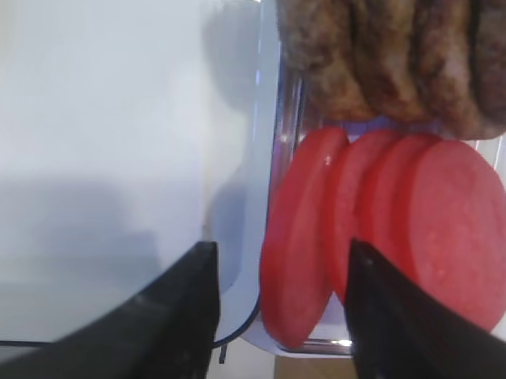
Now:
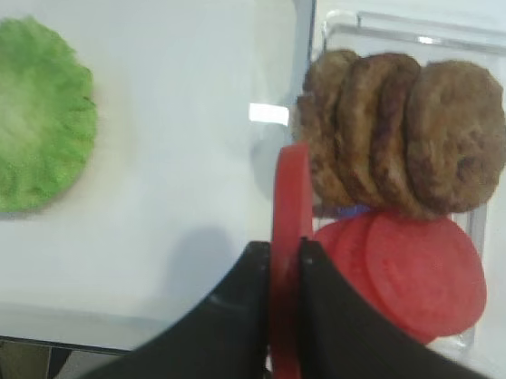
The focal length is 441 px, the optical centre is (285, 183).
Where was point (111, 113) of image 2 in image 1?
out of view
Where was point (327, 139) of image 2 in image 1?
[341, 5]
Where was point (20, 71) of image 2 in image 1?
out of view
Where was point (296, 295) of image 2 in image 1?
on the gripper
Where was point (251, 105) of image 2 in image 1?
out of view
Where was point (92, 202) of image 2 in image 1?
out of view
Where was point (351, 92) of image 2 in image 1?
out of view
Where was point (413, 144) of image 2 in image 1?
[492, 14]
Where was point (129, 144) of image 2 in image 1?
out of view
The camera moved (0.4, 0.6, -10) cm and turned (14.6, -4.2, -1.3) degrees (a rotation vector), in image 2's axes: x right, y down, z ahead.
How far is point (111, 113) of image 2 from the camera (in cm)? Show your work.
Same point in image 1: out of view, so can't triangulate
Estimated depth ≈ 29.7 cm
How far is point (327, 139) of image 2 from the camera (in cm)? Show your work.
Same point in image 1: (341, 5)
Lens distortion: small
With the camera's turn undone = (341, 5) rotated by (-14.6, 4.2, 1.3) degrees = (372, 126)
Disparity in x = 372 - 327 = 45 px
Pixels from centre = 372 - 285 = 87 px
Depth = (focal length · move right - pixels from centre · move ahead) / disparity = (441 · 0.4 - 87 · (-10)) / 45 = (176.4 - (-870)) / 45 = 1046.4 / 45 = 23.3 cm
